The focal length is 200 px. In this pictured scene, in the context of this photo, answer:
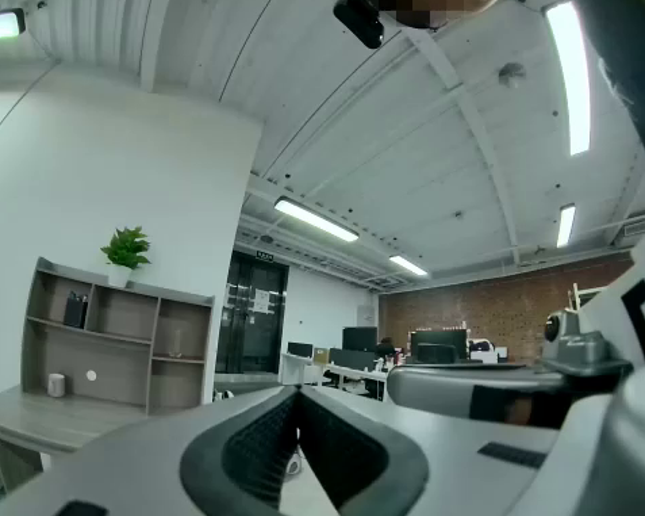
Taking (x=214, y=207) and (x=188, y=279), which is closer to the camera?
(x=188, y=279)

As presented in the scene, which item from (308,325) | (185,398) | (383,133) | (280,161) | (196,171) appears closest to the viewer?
(185,398)

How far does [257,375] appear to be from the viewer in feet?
10.805

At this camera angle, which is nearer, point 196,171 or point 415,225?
point 196,171

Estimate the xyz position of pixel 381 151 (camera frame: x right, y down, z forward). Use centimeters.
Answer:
(59.5, -106.1, 193.4)

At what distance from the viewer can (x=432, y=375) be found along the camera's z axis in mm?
95

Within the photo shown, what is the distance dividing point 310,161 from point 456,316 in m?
4.544

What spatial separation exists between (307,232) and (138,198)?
8.764 ft

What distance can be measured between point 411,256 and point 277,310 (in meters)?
3.051

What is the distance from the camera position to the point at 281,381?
11.705ft

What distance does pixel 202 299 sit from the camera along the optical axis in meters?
0.933

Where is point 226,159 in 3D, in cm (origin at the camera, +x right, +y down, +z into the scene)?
(-63.8, -69.8, 126.6)

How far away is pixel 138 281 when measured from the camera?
0.760 metres

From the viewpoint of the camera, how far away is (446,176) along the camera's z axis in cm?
212.8

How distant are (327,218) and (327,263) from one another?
7.733 feet

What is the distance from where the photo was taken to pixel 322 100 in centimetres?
147.9

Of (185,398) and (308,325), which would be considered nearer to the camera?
(185,398)

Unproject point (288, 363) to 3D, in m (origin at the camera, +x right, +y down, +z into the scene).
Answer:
(-0.667, 2.156, 3.771)

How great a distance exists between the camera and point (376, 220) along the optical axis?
309.5 centimetres

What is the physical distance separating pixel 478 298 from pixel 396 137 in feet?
13.618

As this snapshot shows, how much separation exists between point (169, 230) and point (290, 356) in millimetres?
3306

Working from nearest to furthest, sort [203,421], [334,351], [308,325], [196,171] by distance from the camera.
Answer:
[203,421] → [196,171] → [334,351] → [308,325]

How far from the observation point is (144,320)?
730 mm
